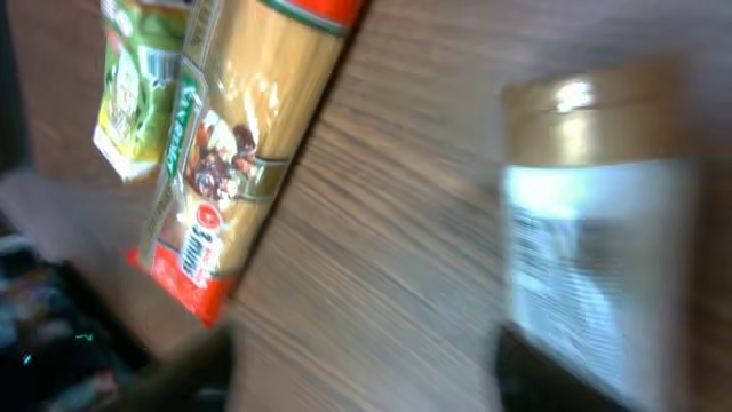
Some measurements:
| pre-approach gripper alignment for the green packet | Left: 12.6 cm and up: 7.8 cm |
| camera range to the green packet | 20.9 cm |
